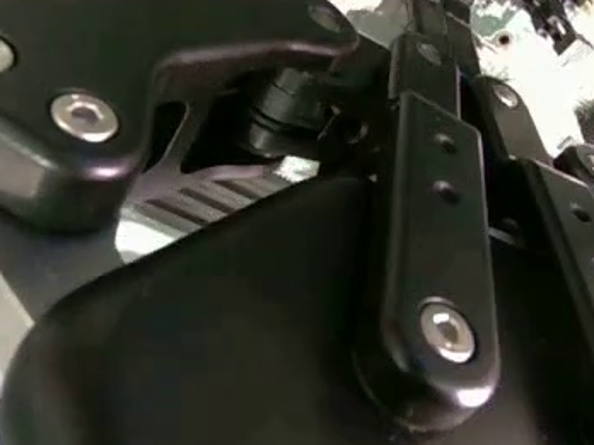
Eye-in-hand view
Q1. How much is the distance from the point at x=516, y=9 to the point at x=528, y=430?
a. 0.121 m
b. 0.077 m
c. 0.049 m
A1. a.

Q2. How far back from the lens is the point at x=118, y=133?
a. 0.158 m
b. 0.078 m
A2. b.

Q3. what's the real distance the point at x=205, y=34 to the point at x=128, y=324
a. 0.025 m
b. 0.050 m
c. 0.013 m
A3. b.

Q4. Determine whether the point at x=205, y=34 or the point at x=128, y=324 is closer to the camera.
a. the point at x=128, y=324
b. the point at x=205, y=34
A4. a.

Q5. I'm checking: the point at x=166, y=423 further than 0.031 m from the camera?
a. Yes
b. No
A5. a.

Q6. Please report the distance between the lens and the point at x=326, y=335.
a. 0.036 m
b. 0.073 m
A6. b.

Q7. Need depth of the point at x=516, y=9 from the camera.
a. 0.397 m
b. 0.254 m
c. 0.163 m
A7. c.

Q8. Check: the point at x=528, y=430 nearer than 0.05 m to camera?
a. Yes
b. No
A8. b.

